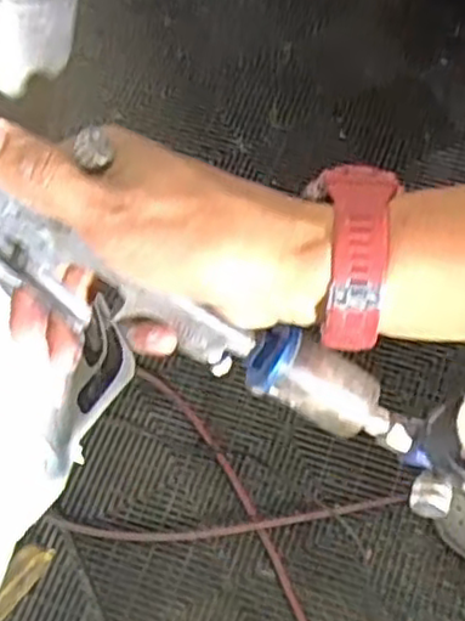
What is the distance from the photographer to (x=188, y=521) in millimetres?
1308

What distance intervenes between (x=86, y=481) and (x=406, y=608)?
0.560 metres

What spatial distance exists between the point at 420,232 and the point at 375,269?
0.074ft

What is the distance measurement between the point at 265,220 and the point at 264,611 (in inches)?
41.09

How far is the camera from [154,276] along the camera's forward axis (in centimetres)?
33.0

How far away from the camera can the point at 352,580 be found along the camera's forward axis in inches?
48.33

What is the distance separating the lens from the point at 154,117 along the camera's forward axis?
1833 mm

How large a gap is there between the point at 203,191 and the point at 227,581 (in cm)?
105.1

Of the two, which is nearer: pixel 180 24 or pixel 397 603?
pixel 397 603

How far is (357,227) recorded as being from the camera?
1.069 ft

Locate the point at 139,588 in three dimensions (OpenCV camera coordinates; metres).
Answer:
(-0.151, 0.447, 1.261)

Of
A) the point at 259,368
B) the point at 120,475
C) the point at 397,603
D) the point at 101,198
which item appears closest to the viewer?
the point at 101,198

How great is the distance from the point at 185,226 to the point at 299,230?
4.5 centimetres

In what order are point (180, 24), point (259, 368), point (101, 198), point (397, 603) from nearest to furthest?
point (101, 198) → point (259, 368) → point (397, 603) → point (180, 24)

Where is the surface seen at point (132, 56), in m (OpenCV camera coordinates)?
(-0.209, -0.526, 1.787)

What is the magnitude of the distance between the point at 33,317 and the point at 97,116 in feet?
4.995

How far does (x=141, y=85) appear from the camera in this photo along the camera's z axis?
5.941 feet

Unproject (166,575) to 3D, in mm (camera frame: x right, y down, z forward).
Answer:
(-107, 428, 1270)

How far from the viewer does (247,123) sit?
1.829 metres

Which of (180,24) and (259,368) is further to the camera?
(180,24)

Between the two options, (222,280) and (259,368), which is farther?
(259,368)

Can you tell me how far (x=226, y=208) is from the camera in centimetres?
32.6

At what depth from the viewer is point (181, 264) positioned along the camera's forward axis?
32.5 cm
